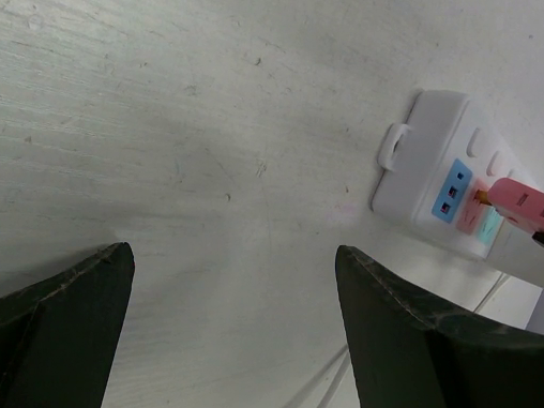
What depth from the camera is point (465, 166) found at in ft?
0.818

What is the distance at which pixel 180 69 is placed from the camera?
14.2 cm

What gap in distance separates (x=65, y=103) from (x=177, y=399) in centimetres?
14.4

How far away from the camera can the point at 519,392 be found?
5.3 cm

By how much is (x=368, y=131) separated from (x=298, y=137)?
5.4 cm

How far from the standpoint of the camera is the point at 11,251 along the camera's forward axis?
0.405 feet

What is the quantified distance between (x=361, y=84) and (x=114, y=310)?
15.5 cm

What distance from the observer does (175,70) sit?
0.464ft

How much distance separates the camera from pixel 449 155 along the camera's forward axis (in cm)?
23.2

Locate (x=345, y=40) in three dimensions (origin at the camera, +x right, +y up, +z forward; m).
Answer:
(0.033, 0.074, 0.193)

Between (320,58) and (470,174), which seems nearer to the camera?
(320,58)

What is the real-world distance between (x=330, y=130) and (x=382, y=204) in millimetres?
63

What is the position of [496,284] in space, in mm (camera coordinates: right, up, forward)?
(253, -91, 485)

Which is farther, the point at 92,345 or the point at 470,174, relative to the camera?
the point at 470,174

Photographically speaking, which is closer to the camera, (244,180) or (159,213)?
(159,213)

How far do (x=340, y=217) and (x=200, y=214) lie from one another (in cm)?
9.4

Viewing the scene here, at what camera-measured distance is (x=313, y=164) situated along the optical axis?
0.675ft

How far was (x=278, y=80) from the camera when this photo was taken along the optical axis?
0.570 ft

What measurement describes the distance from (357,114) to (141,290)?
0.135 metres

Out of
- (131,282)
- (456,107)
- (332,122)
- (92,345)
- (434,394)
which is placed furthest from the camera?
(456,107)

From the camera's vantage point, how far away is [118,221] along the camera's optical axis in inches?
5.70

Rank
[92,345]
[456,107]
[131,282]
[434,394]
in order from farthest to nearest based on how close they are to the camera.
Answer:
[456,107] > [131,282] > [92,345] > [434,394]

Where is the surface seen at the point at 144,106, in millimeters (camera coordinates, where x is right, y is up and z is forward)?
(-43, 32, 138)
